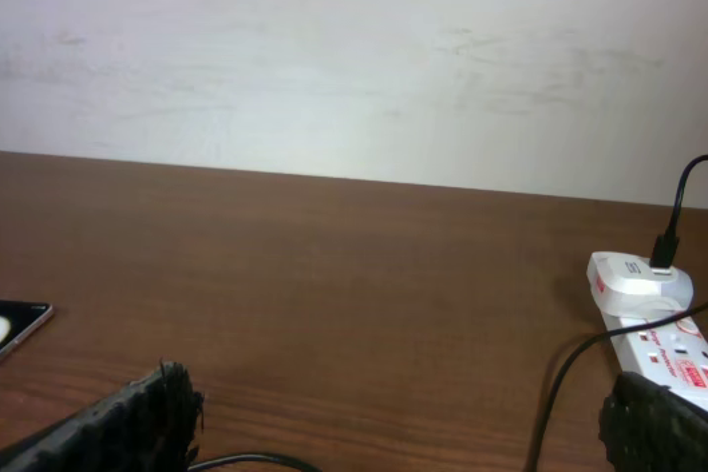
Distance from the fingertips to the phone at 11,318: 41 cm.
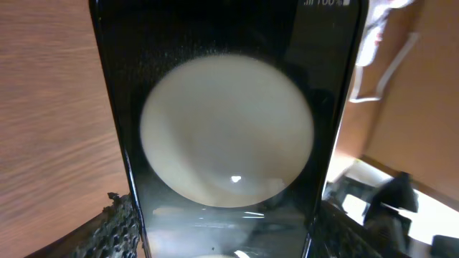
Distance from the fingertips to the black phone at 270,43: 7 cm.
